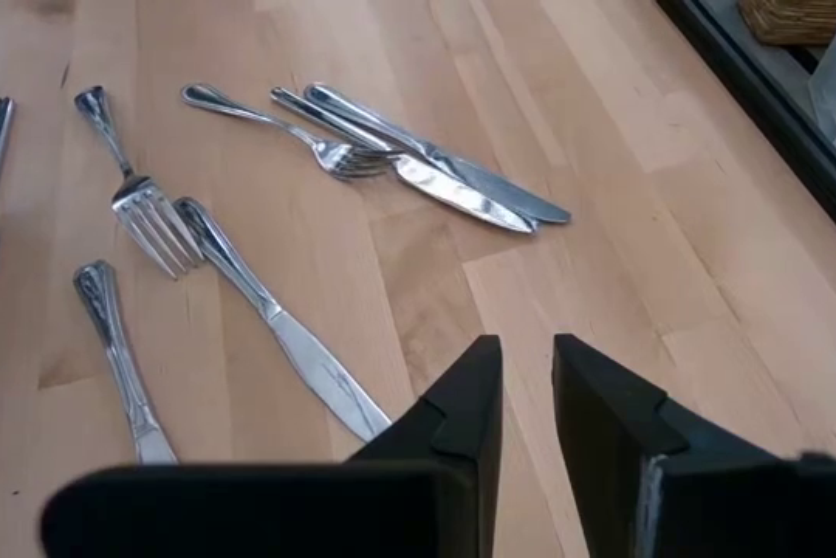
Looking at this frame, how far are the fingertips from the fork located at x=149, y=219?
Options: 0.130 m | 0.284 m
0.284 m
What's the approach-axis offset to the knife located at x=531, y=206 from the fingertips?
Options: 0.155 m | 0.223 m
0.223 m
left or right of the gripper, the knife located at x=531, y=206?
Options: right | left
right
